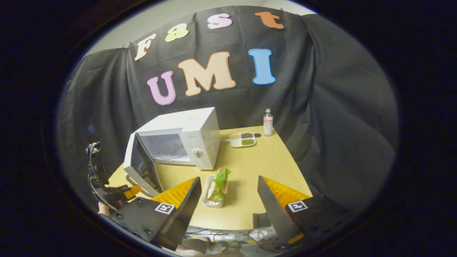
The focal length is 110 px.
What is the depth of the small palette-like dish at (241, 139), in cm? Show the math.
Physical size ≈ 16.9 cm
Edge pixels: (228, 141), (255, 138)
Size in pixels = √((255 - 228)² + (141 - 138)²) = 27 px
Depth = focal length · physical size / size in pixels = 110 · 16.9 / 27 = 68.9 cm
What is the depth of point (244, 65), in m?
0.631
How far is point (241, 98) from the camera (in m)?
0.766
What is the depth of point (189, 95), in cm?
77.6
